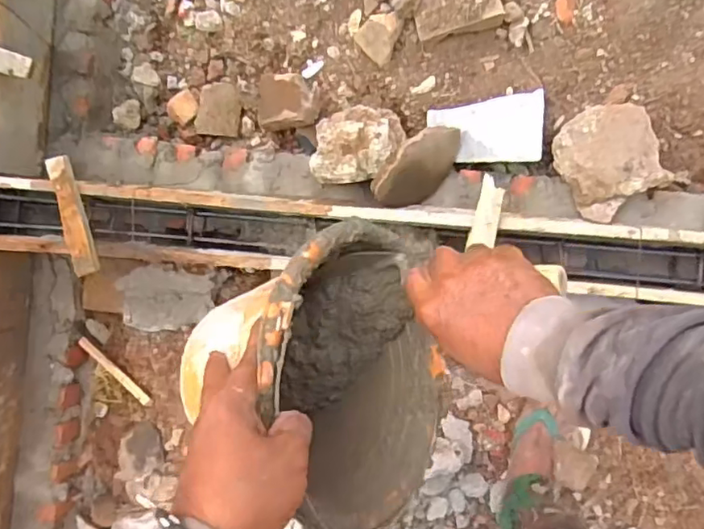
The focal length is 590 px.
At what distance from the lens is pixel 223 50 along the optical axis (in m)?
1.14

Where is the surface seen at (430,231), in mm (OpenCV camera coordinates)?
(129, -55, 972)

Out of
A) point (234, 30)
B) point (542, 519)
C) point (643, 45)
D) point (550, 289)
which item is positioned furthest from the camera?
point (234, 30)

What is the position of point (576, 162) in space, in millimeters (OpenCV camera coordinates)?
(388, -176, 1021)

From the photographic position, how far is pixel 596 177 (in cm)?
100.6

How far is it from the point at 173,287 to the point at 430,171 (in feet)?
1.69

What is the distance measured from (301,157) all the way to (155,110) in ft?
1.09

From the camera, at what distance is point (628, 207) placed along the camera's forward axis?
3.423ft

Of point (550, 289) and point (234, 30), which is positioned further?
point (234, 30)

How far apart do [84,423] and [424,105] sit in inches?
37.00

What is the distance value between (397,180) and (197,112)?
1.472ft

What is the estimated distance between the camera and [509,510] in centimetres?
95.8

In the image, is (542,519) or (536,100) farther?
(536,100)

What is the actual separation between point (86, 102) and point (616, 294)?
1.01 m

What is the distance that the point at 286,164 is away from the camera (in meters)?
1.10

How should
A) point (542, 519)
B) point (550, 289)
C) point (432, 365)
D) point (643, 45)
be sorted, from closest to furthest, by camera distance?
point (550, 289), point (432, 365), point (542, 519), point (643, 45)

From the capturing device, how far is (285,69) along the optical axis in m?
1.12

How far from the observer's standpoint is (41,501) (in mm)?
1182

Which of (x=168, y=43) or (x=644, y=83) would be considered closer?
(x=644, y=83)

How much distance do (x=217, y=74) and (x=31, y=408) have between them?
29.46 inches

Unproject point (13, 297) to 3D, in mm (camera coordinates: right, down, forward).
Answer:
(-622, 61, 1084)

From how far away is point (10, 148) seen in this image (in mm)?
1001

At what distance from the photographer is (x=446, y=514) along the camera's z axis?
1085mm
